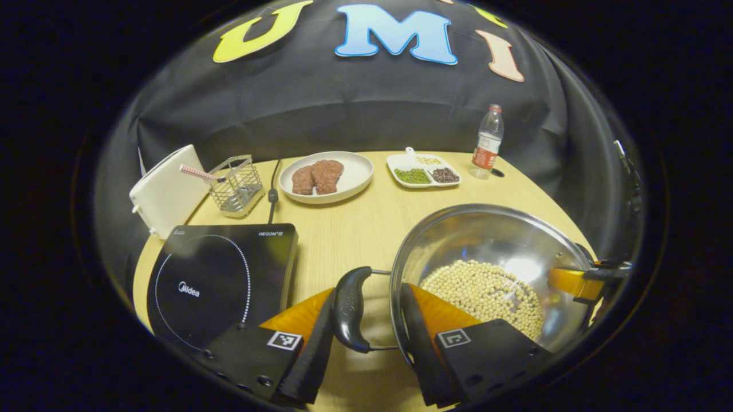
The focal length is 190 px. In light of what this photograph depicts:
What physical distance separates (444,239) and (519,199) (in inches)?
12.96

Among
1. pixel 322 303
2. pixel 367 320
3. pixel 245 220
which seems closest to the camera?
pixel 322 303

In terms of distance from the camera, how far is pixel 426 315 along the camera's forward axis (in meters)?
0.091

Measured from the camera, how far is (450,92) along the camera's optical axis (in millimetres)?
405

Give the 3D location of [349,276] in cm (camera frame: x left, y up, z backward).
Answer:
(1.5, -6.2, -13.8)

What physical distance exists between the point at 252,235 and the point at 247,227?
0.024m

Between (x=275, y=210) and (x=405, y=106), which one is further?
(x=405, y=106)

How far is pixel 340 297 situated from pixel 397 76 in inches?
22.41

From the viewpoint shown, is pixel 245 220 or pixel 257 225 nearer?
pixel 257 225

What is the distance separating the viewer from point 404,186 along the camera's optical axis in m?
0.375

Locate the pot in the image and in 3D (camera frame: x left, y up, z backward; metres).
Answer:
(487, 240), at (-0.166, -0.050, -0.212)

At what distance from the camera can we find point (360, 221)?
303 millimetres

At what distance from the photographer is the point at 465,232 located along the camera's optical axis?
0.689 ft

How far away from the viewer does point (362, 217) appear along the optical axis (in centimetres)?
30.9

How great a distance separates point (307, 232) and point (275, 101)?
0.441 metres

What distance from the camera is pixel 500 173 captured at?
17.53 inches

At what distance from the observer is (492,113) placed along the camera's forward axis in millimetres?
312

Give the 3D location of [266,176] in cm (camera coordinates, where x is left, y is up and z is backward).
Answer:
(27.6, 10.0, -43.7)
